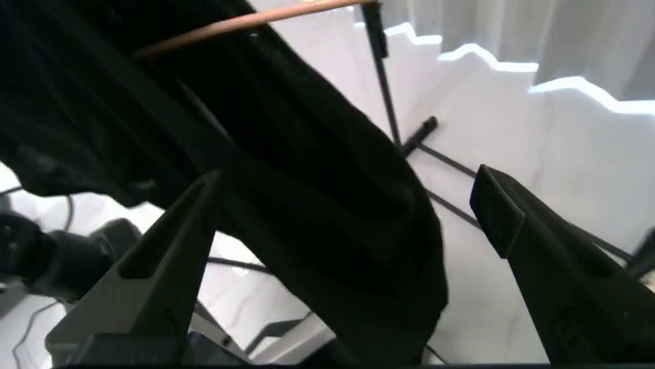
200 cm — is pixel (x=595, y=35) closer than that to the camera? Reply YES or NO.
YES.

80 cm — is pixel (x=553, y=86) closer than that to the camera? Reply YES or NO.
NO.

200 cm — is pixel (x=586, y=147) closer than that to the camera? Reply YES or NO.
YES.

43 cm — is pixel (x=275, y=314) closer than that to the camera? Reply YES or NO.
NO.

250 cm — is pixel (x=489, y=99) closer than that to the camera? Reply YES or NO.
YES.

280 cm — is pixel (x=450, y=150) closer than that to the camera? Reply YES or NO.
YES.

